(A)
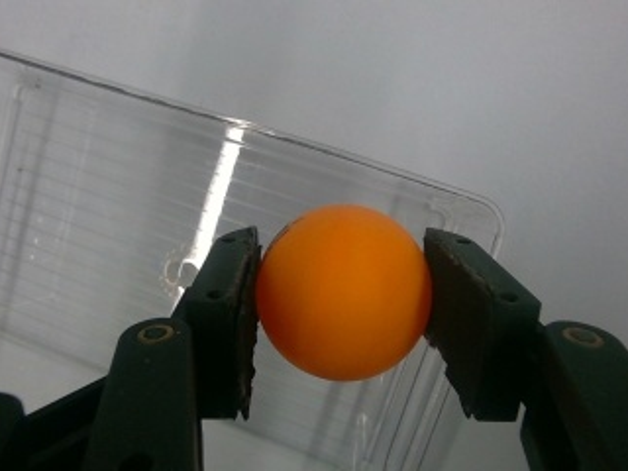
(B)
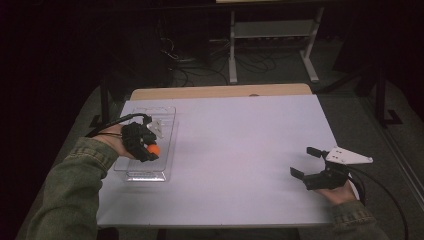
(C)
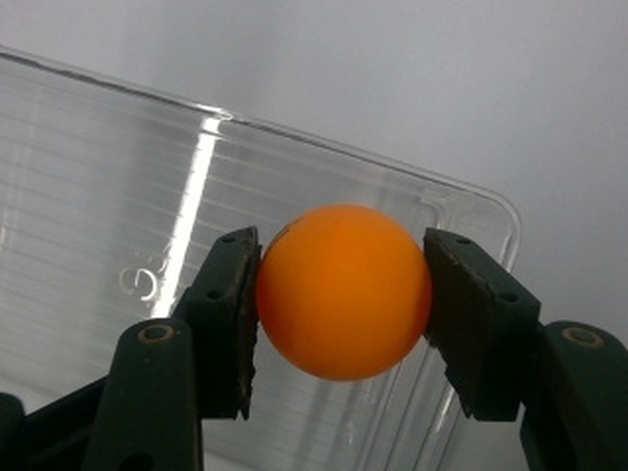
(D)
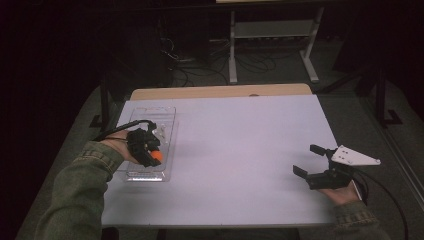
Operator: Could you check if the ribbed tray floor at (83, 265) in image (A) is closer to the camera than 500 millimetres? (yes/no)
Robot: yes
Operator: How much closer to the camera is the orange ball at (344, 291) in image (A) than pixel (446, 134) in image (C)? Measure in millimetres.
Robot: 107 millimetres
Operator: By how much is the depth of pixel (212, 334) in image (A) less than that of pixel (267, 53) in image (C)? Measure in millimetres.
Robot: 119 millimetres
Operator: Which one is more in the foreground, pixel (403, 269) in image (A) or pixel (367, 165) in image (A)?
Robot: pixel (403, 269) in image (A)
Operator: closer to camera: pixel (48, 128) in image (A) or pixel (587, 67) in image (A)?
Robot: pixel (587, 67) in image (A)
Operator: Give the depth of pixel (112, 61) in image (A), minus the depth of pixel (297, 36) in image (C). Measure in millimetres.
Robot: 48 millimetres
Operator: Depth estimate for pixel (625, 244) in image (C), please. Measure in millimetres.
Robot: approx. 182 millimetres
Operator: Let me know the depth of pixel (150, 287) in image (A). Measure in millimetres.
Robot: approx. 239 millimetres
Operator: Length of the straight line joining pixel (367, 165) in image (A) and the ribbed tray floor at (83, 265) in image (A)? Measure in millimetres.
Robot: approx. 173 millimetres
